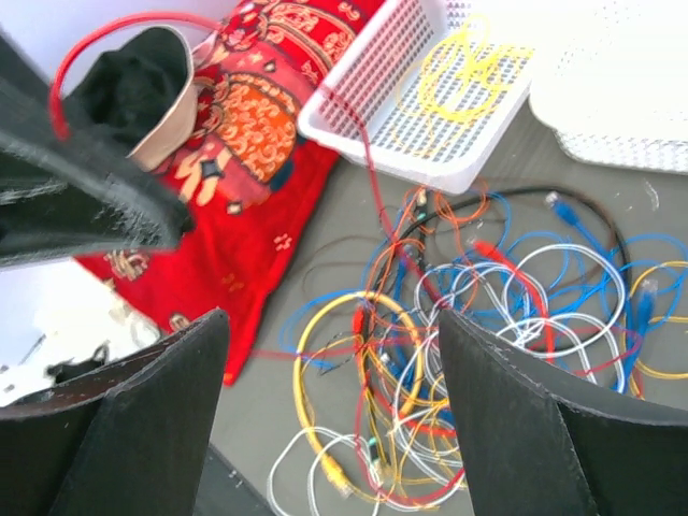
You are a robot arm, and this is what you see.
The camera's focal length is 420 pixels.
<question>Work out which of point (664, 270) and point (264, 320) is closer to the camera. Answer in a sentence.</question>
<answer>Point (664, 270) is nearer the lens.</answer>
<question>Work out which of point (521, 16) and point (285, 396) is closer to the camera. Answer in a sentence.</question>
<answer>Point (285, 396) is nearer the lens.</answer>
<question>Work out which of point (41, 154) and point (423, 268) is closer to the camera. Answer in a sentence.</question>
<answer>Point (41, 154) is nearer the lens.</answer>
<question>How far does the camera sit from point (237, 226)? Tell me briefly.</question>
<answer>Roughly 54.7 centimeters from the viewpoint.</answer>
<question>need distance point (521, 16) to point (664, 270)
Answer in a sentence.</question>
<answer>I get 40.3 centimeters.</answer>
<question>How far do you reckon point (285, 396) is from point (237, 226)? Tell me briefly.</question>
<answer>22.3 centimeters</answer>
